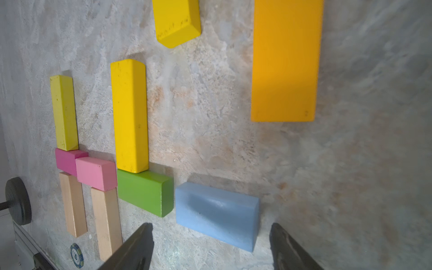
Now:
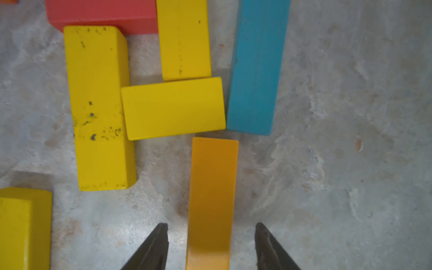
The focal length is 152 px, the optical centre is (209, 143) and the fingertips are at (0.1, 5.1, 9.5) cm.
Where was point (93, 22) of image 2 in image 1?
out of view
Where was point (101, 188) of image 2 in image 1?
[171, 31]
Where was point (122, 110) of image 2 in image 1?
out of view
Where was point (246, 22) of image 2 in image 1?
out of view
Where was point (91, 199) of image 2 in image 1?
[168, 65]
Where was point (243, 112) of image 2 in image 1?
out of view
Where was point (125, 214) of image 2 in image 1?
[194, 74]
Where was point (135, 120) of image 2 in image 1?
out of view
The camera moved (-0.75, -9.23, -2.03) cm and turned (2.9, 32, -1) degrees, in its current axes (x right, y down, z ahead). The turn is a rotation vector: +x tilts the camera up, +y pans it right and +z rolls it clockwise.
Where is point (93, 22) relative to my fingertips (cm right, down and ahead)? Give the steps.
Same point in image 1: out of view, so can't triangulate
Estimated depth: about 9.1 cm
Right of the camera: about -7.0 cm
Down from the camera: about -6.8 cm
From the fingertips = (right, down, depth) - fingertips = (-7.0, -6.8, 9.1) - (0.1, 5.1, 9.5) = (-7.1, -11.9, -0.4) cm
Would closing now pinch that exact spot? no
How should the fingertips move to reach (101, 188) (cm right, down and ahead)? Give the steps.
Same point in image 1: (171, 31)
Lens distortion: small
With the camera's turn undone = (171, 31) rotated by (-2.9, -32, 1) degrees = (60, 2)
Shift in y = 2 - 188 = -186 px
Pixels from centre = 2 - 143 = -141 px
Depth = (focal length * move down - pixels from centre * move ahead) / shift = (152 * (-9.23) - (-141) * (-2.03)) / (-186) = (-1402.96 - 286.23) / (-186) = -1689.19 / (-186) = 9.1 cm
Right of the camera: about -6.4 cm
Down from the camera: about 2.5 cm
From the fingertips = (right, down, depth) - fingertips = (-6.4, 2.5, 9.1) - (0.1, 5.1, 9.5) = (-6.5, -2.6, -0.4) cm
Would closing now pinch that exact spot? no
